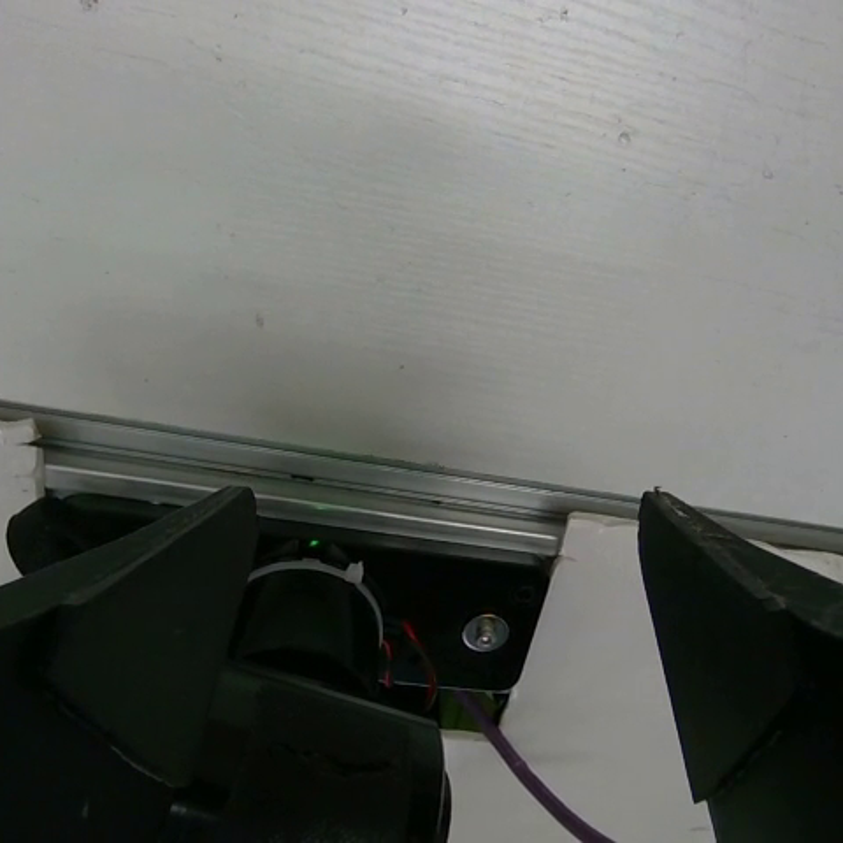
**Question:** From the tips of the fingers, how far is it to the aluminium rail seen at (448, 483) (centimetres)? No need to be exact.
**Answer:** About 13 centimeters from the aluminium rail seen at (448, 483).

